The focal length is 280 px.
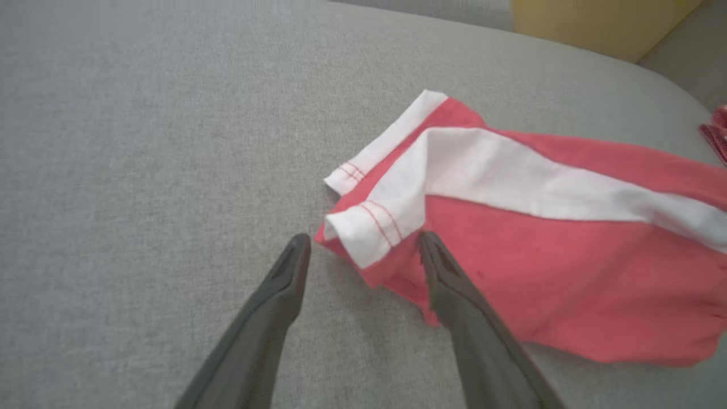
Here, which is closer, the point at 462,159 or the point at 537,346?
the point at 462,159

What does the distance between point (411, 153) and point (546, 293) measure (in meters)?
0.093

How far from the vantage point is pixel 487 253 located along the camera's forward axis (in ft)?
0.426

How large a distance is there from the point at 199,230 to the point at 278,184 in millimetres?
46

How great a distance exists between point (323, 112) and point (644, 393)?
0.911 feet

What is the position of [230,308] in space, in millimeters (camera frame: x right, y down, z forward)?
(-61, 42, 126)

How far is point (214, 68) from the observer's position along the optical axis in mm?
193

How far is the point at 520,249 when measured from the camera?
0.133m

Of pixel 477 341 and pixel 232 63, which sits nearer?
pixel 477 341

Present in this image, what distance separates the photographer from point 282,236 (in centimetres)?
14.5

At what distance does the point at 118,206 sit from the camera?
0.440ft

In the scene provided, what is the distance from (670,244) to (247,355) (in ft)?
0.716

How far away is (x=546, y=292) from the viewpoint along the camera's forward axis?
0.429 ft

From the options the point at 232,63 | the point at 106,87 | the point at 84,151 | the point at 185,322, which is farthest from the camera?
the point at 232,63

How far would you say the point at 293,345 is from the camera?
0.413ft

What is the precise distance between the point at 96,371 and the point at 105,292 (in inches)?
1.26

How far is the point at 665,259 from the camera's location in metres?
0.147

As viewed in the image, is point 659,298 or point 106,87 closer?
point 659,298

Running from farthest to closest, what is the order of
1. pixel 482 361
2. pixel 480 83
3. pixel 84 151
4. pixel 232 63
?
pixel 480 83 > pixel 232 63 > pixel 84 151 > pixel 482 361

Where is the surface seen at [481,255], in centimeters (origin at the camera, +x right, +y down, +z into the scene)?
(5.5, 1.8, 12.9)

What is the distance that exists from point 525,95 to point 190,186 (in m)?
0.292

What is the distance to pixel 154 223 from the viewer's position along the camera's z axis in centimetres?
13.4

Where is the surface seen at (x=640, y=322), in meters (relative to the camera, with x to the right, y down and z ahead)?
(0.153, 0.058, 0.145)
